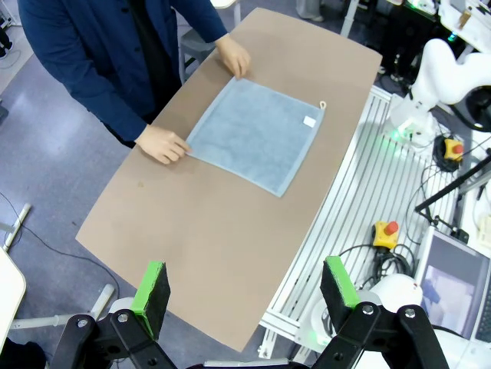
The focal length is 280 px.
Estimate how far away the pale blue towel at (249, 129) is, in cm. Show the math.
Actual size: about 34.7 cm
Endpoints: (207, 109), (304, 155)
Apparent size = sqrt((304 - 207)^2 + (155 - 109)^2) = 107 px
Depth = focal length * actual size / apparent size = 280 * 34.7 / 107 = 90.8 cm
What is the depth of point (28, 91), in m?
2.170
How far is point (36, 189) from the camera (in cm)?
178.4
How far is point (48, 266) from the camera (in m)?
1.589
